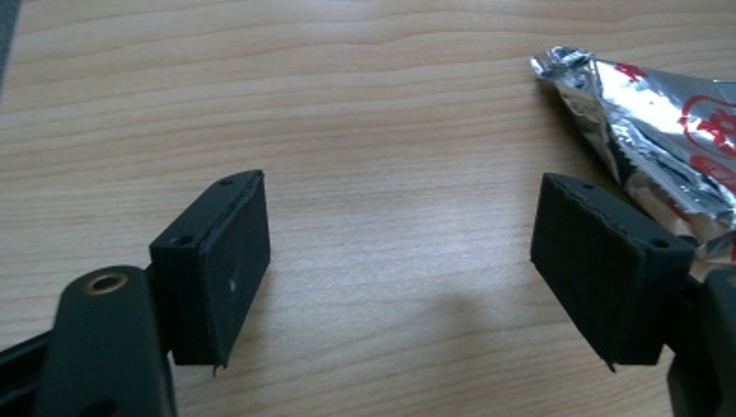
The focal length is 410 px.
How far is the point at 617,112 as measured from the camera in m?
0.13

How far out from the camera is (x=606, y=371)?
4.54 inches

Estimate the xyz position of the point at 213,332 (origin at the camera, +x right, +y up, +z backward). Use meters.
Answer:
(-0.027, -0.022, -0.071)

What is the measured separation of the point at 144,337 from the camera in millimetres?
56

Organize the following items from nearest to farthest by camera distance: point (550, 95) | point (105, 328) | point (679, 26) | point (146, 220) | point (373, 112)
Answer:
point (105, 328) < point (146, 220) < point (373, 112) < point (550, 95) < point (679, 26)

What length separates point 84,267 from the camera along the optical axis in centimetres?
10.8

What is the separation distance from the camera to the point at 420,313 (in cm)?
11.5

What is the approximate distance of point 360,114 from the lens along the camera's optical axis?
0.482 feet

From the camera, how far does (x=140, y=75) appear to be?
0.461 ft

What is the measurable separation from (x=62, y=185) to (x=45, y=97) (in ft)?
0.12

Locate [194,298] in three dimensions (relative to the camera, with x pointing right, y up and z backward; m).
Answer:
(-0.029, -0.015, -0.069)

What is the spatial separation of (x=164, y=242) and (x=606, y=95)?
16.9cm

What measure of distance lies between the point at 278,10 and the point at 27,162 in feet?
0.34

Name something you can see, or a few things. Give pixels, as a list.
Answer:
- wrapper [675, 140]

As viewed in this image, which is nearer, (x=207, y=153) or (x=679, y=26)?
(x=207, y=153)

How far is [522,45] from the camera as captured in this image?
0.18 meters

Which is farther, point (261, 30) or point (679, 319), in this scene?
point (261, 30)

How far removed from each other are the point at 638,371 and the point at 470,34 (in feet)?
0.48
